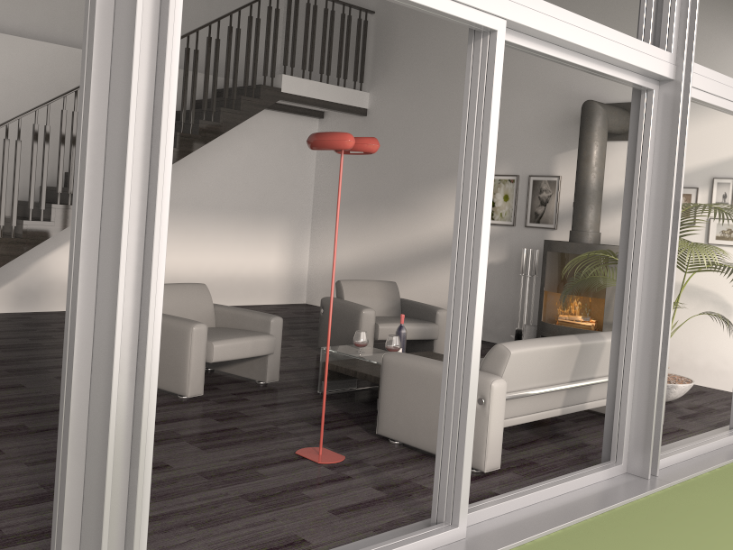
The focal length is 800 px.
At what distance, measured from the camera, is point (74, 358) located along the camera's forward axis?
223 centimetres

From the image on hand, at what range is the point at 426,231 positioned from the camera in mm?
9988

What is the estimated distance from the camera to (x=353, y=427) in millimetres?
5158

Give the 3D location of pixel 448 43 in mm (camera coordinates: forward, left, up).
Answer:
(9733, -1007, 2839)

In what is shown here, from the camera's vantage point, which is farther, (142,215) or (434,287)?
(434,287)

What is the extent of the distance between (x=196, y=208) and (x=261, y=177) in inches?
44.1

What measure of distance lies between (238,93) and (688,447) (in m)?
6.76

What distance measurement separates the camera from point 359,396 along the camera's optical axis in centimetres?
605

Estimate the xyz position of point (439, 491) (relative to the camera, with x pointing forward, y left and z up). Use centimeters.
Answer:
(352, -31, -93)

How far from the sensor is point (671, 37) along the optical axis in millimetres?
4358

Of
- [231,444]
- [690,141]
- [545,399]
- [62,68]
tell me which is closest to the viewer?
[231,444]

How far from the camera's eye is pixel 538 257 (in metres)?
8.45

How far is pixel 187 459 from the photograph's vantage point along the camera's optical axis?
4.26 metres

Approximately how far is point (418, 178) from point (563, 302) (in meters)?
3.32

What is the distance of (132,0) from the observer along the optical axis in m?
2.12

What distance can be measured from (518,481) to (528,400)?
1.87 feet

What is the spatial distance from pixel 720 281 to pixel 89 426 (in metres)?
6.61

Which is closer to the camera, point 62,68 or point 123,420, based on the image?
point 123,420

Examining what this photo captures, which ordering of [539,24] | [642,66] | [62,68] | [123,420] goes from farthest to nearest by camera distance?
[62,68]
[642,66]
[539,24]
[123,420]

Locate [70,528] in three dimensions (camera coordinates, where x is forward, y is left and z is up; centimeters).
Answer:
(228, 84, -72)

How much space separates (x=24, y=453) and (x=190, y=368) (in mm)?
1457

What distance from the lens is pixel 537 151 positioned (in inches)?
348

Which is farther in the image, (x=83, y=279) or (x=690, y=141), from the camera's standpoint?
(x=690, y=141)
